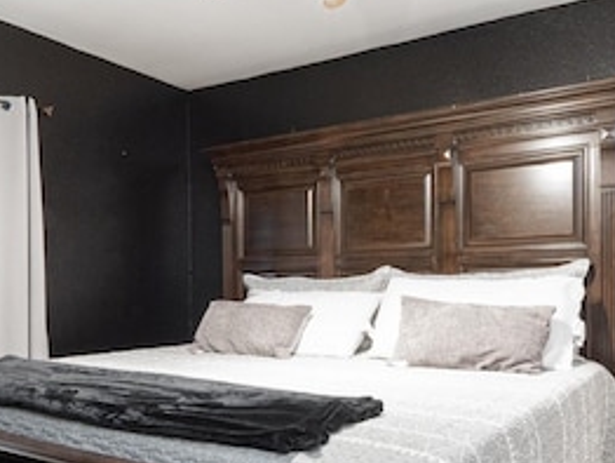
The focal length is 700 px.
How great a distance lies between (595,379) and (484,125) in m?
1.32

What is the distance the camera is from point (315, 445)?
136 centimetres

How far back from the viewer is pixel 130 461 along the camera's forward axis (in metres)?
1.43

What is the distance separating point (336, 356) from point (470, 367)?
640mm

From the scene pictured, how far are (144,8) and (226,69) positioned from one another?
0.98 meters

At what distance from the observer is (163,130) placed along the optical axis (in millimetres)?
4438

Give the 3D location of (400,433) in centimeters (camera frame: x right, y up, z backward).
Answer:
(19, -43, -145)

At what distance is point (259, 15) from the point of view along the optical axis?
3461 mm

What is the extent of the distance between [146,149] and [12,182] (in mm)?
1134

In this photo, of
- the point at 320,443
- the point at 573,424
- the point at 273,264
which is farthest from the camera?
the point at 273,264

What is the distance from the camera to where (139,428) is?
1.52 metres

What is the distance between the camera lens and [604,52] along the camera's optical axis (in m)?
3.30

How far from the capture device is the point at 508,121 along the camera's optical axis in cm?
332

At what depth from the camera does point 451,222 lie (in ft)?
11.3

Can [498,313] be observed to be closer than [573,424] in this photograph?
No

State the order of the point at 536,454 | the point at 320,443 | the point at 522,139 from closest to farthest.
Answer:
the point at 320,443, the point at 536,454, the point at 522,139

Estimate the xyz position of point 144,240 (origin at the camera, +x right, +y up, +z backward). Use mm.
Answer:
(-996, -69, -4192)

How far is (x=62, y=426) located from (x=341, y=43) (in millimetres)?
2778

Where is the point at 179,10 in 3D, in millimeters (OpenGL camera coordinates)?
(-605, 1010, -3346)

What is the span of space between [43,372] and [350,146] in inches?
85.1

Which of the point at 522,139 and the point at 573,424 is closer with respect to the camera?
the point at 573,424

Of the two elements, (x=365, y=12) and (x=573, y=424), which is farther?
(x=365, y=12)

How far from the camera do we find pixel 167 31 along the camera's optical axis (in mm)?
3607
